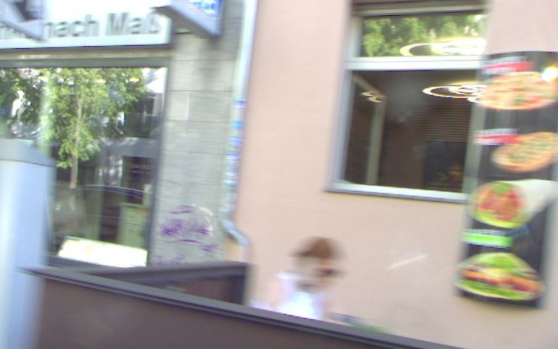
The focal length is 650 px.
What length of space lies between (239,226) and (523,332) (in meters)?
2.58

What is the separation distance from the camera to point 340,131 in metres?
6.63

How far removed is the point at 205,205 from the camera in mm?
6664

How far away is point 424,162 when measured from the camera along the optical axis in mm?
11598

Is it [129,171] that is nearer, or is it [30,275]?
[30,275]

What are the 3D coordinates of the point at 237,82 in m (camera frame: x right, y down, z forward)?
(-0.44, -0.88, 6.66)

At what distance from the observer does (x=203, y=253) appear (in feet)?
21.7

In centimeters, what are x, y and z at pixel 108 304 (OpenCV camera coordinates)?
(-186, 137, 693)

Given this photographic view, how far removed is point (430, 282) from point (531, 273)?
0.75m

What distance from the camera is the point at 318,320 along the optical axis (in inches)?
134

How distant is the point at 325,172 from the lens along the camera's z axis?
635 cm

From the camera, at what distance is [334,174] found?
658 cm

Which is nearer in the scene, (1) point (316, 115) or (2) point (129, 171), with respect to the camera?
(1) point (316, 115)

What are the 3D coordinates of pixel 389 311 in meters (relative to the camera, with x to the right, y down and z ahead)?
(0.94, 1.17, 6.03)

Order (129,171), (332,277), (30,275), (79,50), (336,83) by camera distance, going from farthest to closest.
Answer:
(129,171) → (79,50) → (336,83) → (30,275) → (332,277)

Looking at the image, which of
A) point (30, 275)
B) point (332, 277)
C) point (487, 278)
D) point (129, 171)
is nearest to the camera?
point (332, 277)

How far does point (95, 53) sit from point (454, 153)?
21.3 feet

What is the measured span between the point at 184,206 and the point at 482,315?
2.89 m

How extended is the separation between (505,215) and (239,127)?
8.02 ft

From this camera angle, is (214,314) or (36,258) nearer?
(214,314)

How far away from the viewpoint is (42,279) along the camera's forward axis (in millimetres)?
3785

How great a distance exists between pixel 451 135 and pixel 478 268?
19.7 ft

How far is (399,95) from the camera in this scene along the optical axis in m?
11.4
